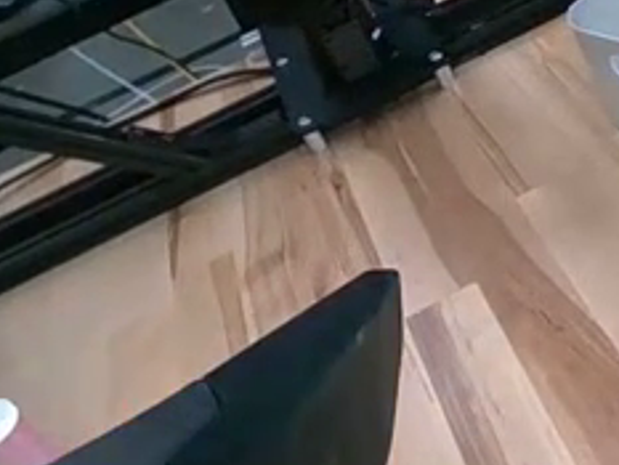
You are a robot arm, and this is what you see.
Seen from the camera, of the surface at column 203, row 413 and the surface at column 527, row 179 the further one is the surface at column 527, row 179.
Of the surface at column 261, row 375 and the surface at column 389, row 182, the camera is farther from the surface at column 389, row 182.
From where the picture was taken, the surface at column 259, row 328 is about 53.1 centimetres away.
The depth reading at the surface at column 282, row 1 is 61.0 centimetres.
